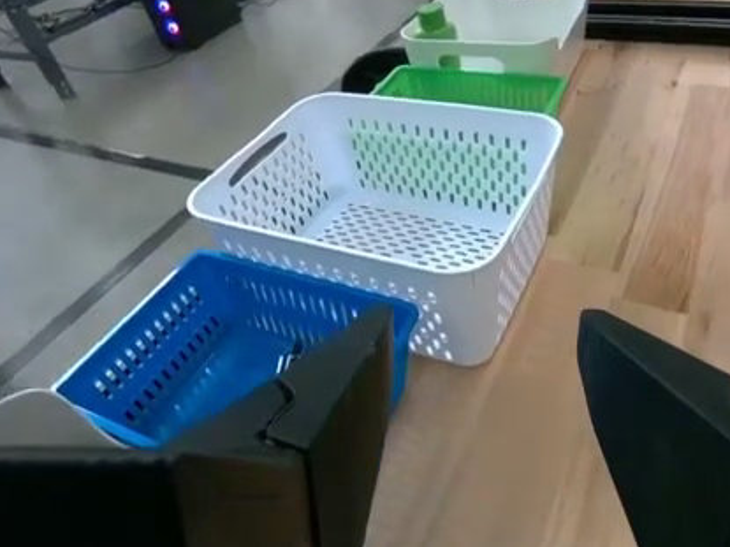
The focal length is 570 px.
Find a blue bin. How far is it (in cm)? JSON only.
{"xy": [187, 354], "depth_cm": 33.5}
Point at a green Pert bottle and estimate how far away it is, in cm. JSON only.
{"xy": [438, 29], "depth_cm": 48.9}
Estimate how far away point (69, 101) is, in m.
2.897
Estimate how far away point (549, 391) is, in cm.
30.4
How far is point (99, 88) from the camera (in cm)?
297.0
